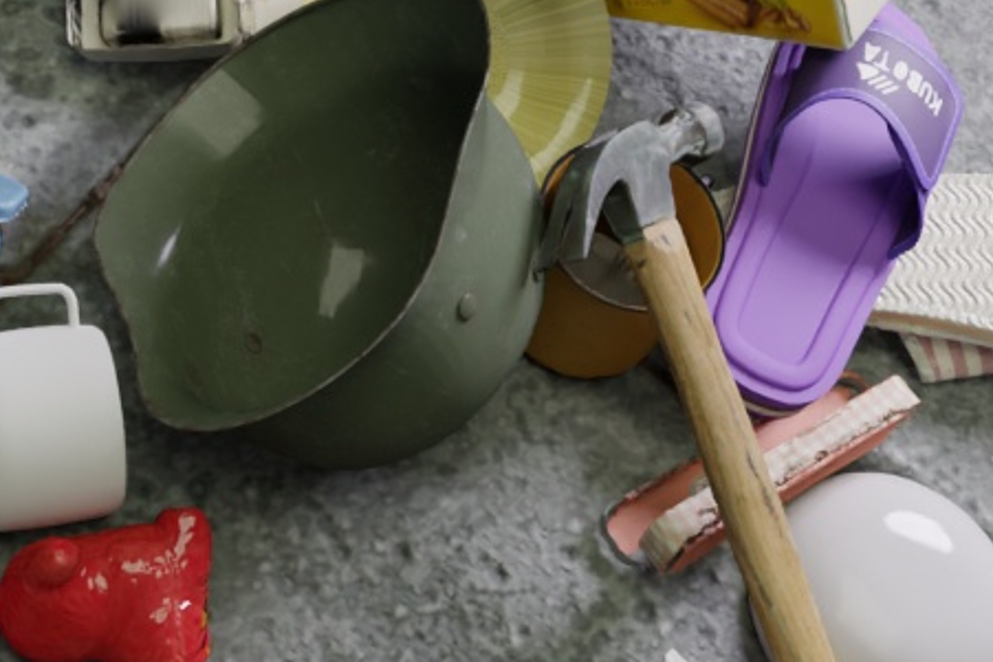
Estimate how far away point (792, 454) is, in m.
1.026
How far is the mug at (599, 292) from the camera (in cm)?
107.1
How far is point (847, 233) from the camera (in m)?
1.029
